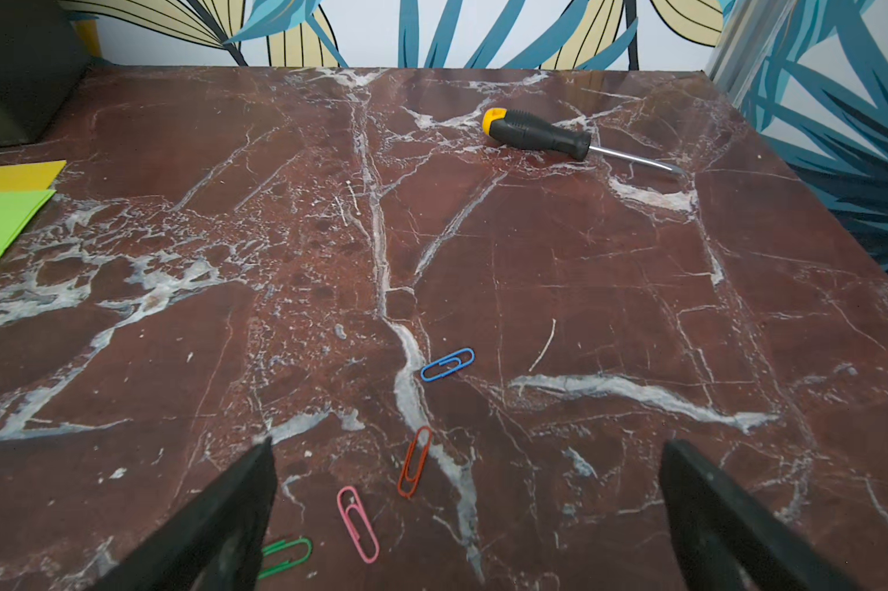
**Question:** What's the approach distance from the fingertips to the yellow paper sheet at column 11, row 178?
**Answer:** About 20.8 centimeters, forward only.

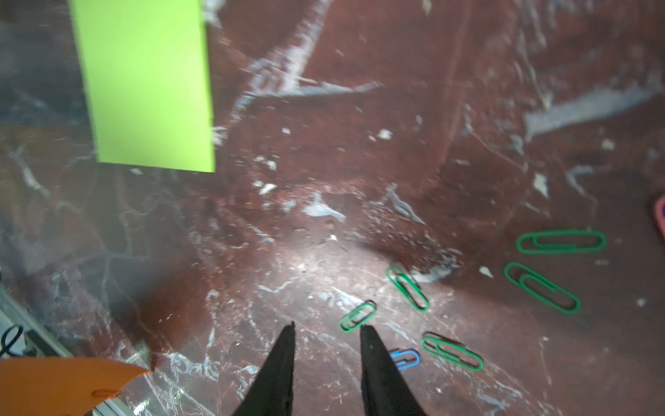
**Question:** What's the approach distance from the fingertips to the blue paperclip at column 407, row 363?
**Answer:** About 1.7 centimeters, forward only.

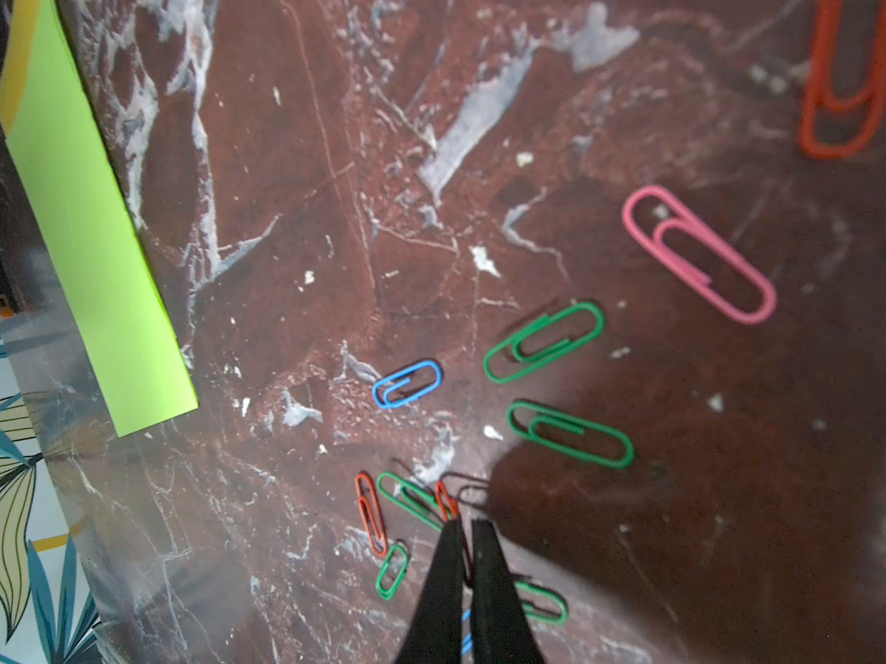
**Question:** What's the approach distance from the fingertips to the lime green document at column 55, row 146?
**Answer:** About 17.6 centimeters, forward only.

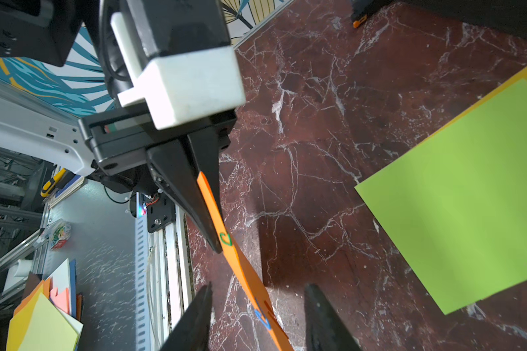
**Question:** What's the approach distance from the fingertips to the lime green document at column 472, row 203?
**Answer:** About 13.6 centimeters, forward only.

